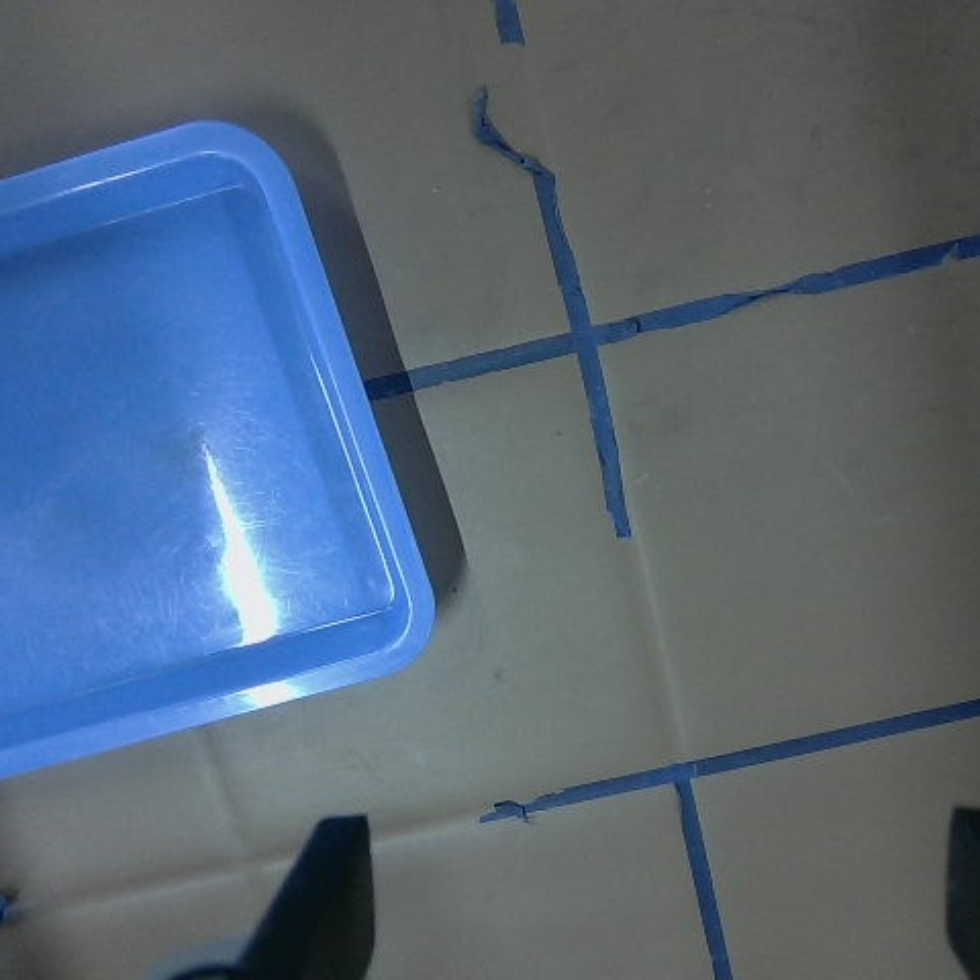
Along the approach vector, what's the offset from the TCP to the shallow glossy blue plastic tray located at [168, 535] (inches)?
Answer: About 12.4 inches.
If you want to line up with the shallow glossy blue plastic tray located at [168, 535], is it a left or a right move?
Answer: It's left for the shallow glossy blue plastic tray located at [168, 535].
